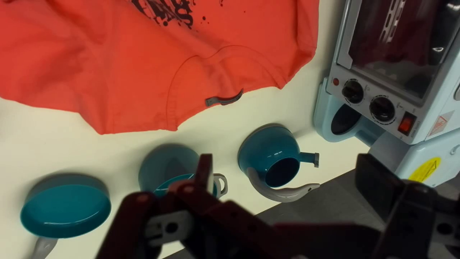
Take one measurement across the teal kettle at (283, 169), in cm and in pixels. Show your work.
Physical size ~ 15.1 cm
Endpoints: (245, 138), (310, 190)
Apparent size = sqrt((310 - 245)**2 + (190 - 138)**2) = 83 px
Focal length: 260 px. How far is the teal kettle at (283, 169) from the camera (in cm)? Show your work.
Distance from the camera = focal length * physical size / apparent size = 260 * 15.1 / 83 = 47.3 cm
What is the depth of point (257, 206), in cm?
66.7
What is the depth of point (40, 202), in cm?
39.1
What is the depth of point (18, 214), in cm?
39.2
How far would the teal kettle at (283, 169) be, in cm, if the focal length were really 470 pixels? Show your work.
Distance from the camera = focal length * physical size / apparent size = 470 * 15.1 / 83 = 85.5 cm
